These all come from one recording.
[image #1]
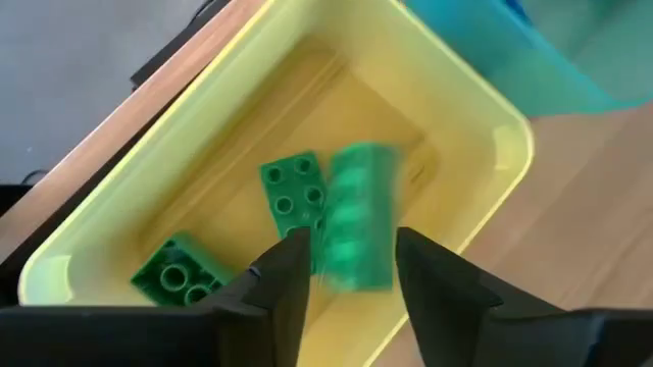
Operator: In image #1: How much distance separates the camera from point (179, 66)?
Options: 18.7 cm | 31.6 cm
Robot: 18.7 cm
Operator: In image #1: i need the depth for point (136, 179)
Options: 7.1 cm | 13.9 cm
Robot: 13.9 cm
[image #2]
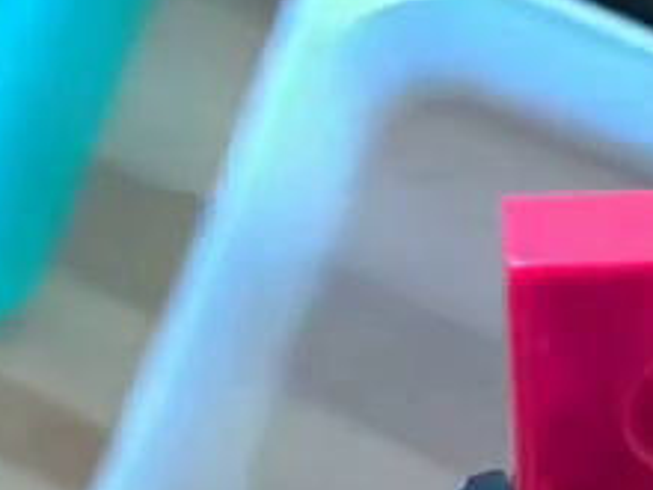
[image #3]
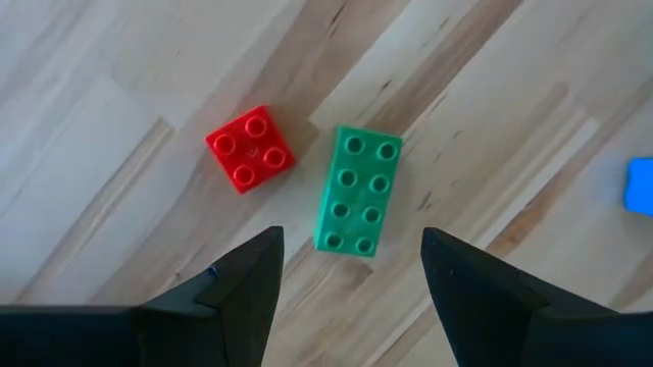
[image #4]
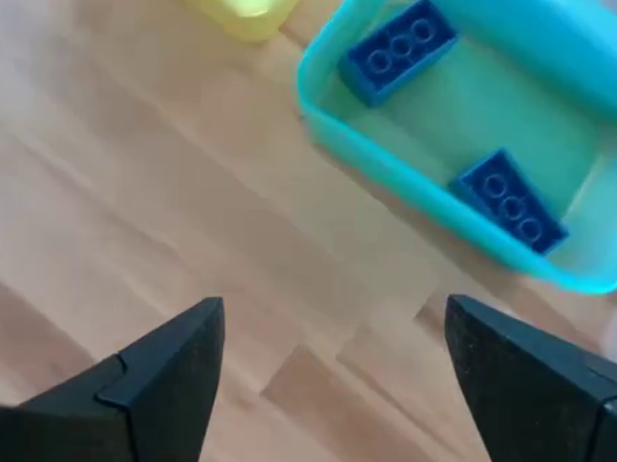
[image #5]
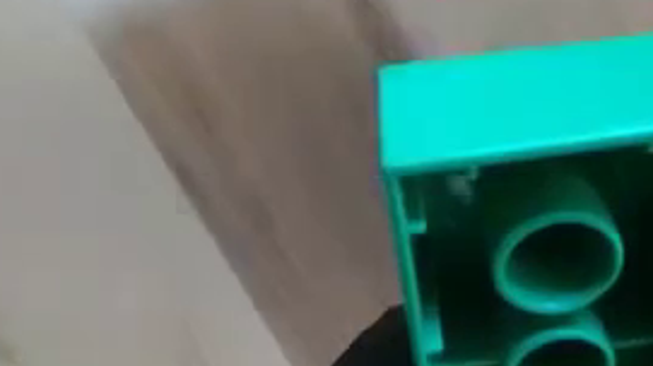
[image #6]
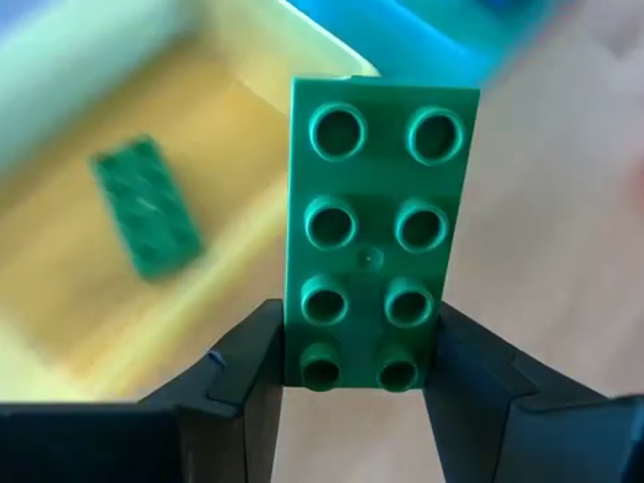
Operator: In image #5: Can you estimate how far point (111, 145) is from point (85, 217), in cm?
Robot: 1.4 cm
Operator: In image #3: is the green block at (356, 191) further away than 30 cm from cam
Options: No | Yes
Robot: No
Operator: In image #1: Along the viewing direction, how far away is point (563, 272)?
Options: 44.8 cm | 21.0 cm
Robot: 21.0 cm
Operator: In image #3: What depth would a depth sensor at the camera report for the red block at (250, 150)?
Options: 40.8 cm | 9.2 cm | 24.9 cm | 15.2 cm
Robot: 15.2 cm
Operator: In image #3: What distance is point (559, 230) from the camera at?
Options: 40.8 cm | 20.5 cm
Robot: 20.5 cm
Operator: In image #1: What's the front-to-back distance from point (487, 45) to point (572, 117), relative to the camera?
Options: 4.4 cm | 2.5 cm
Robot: 4.4 cm
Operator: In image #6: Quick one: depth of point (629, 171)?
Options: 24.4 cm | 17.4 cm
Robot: 24.4 cm
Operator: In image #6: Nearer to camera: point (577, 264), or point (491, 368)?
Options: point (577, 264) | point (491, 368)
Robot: point (491, 368)
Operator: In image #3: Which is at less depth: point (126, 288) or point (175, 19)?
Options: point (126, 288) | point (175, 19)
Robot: point (175, 19)
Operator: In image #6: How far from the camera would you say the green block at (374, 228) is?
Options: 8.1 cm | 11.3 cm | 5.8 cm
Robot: 8.1 cm
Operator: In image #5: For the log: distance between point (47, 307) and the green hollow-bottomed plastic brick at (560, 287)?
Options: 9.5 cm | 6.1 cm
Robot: 9.5 cm
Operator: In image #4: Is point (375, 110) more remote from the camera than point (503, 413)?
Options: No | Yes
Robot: Yes
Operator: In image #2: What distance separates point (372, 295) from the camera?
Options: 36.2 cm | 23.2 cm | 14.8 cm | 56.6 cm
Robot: 23.2 cm
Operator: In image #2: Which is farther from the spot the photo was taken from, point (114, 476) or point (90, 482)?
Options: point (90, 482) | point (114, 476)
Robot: point (90, 482)
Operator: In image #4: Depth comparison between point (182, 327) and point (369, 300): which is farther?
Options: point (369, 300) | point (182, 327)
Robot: point (369, 300)
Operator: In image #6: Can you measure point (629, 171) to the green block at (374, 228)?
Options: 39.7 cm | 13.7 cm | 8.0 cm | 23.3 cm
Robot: 23.3 cm
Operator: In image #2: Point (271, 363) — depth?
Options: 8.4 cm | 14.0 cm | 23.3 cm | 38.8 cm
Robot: 23.3 cm
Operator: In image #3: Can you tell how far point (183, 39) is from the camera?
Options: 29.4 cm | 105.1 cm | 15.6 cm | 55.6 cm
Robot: 15.6 cm
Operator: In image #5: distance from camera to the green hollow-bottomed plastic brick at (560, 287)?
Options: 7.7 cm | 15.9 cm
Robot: 7.7 cm
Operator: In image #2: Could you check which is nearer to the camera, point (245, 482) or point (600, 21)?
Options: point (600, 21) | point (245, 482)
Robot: point (600, 21)
